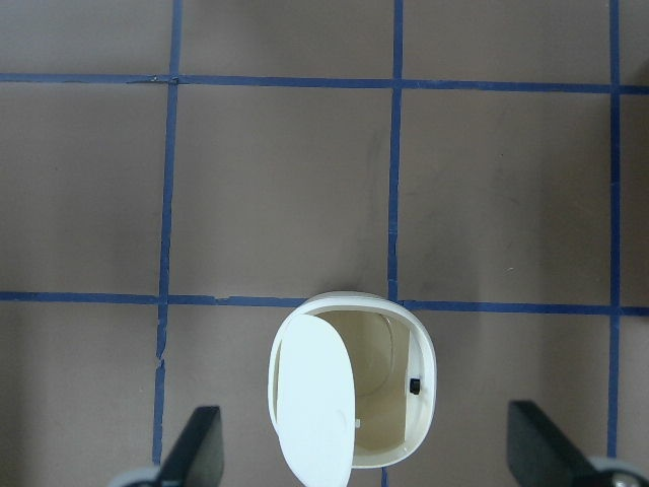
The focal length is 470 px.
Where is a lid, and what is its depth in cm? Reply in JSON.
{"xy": [316, 421], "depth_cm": 37.0}
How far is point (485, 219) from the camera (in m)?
0.500
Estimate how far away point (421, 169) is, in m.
0.501
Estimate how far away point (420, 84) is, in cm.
50.3
